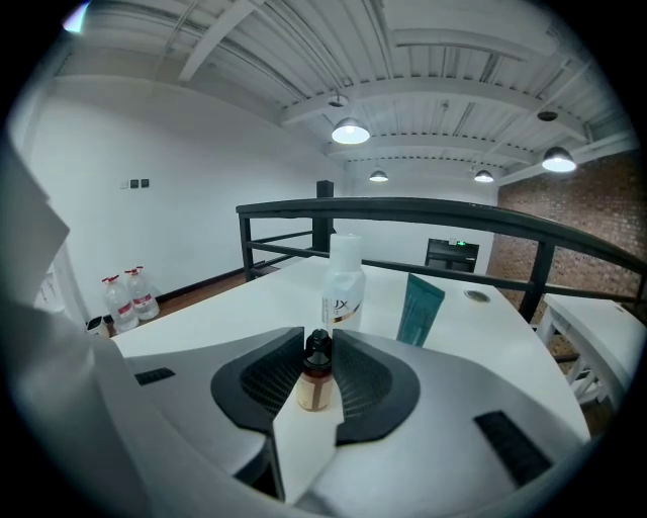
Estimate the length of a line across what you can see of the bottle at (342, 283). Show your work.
Actual span ≈ 3.6 cm
Edge pixels: (323, 282), (364, 286)
Span in pixels = √((364 - 323)² + (286 - 282)²) = 41 px
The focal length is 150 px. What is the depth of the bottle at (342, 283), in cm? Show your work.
Distance from the camera = focal length · actual span / span in pixels = 150 · 3.6 / 41 = 13.2 cm
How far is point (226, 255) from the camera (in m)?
2.093
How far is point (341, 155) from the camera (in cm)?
468.3
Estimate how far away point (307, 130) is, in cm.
306.5
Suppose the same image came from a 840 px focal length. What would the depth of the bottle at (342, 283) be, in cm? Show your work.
Distance from the camera = focal length · actual span / span in pixels = 840 · 3.6 / 41 = 73.8 cm
